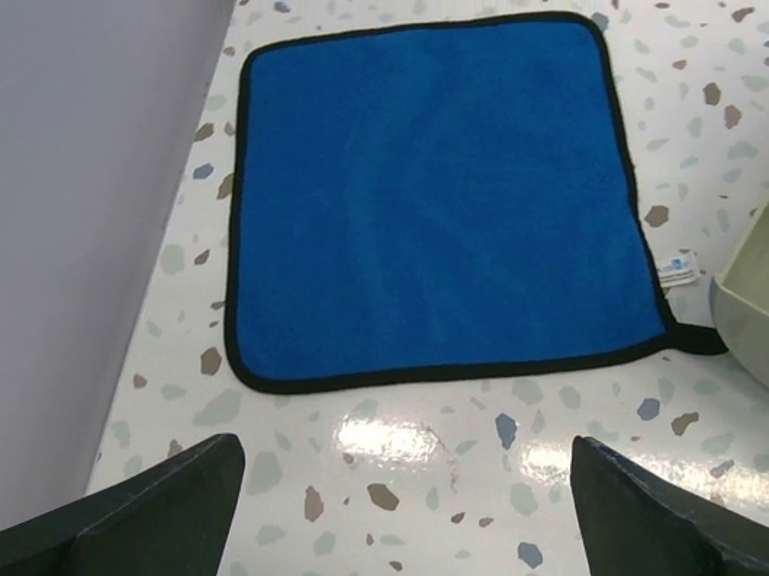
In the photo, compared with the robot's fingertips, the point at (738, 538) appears lower.
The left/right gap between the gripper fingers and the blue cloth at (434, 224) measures 0.4 inches right.
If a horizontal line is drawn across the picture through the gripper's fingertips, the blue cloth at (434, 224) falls above it.
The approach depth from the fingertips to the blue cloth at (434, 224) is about 9.6 inches.
